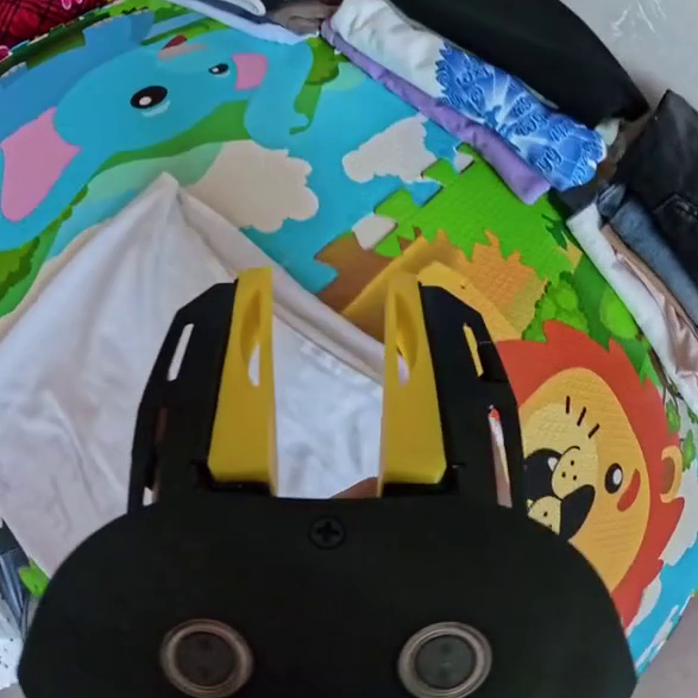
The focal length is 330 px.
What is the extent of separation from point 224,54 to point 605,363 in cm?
62.9

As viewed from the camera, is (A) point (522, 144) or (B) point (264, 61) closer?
(A) point (522, 144)

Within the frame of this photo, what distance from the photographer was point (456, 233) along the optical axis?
1.032 feet

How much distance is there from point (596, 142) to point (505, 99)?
0.110m

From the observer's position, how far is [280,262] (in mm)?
275

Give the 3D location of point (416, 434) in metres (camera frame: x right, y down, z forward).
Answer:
(0.015, 0.019, 0.071)

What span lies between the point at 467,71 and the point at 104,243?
1.319ft

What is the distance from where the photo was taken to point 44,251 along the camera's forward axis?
0.230 m

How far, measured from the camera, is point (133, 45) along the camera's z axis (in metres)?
0.295

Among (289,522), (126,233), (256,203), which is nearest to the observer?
(289,522)

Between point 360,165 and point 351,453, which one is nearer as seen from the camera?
point 351,453

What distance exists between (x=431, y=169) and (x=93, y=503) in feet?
1.480

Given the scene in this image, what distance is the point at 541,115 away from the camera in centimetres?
24.6

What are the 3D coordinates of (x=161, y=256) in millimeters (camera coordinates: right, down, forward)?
(-160, -73, 247)

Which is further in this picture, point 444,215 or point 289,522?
point 444,215

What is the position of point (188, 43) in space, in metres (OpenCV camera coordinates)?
(-0.238, -0.437, 0.313)

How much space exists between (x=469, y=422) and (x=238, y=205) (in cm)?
28.6

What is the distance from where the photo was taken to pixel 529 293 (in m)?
0.315

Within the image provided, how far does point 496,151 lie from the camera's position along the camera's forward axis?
0.314 m

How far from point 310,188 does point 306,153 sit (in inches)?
1.90

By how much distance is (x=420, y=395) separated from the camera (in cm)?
7.8

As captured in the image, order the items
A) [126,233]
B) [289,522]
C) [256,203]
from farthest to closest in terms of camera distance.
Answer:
1. [256,203]
2. [126,233]
3. [289,522]

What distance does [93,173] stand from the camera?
10.01 inches
